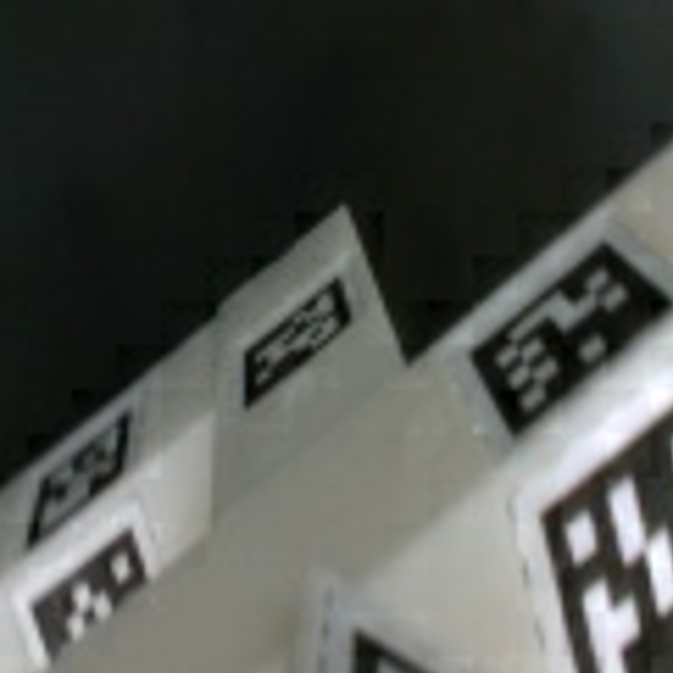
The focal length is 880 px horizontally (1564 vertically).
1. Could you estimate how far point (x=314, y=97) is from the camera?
Roughly 18.1 centimeters.
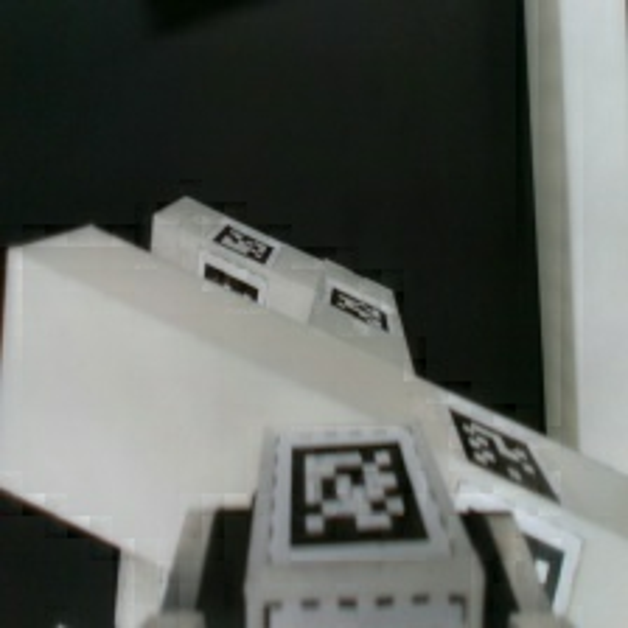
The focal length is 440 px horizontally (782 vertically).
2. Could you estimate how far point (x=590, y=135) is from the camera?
Roughly 14.3 centimeters.
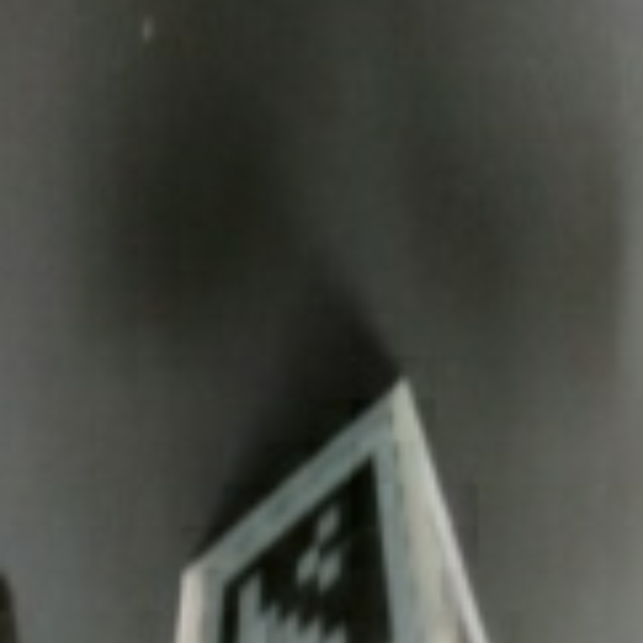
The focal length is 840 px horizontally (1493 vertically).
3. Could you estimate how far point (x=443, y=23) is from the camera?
Roughly 9.3 centimeters.
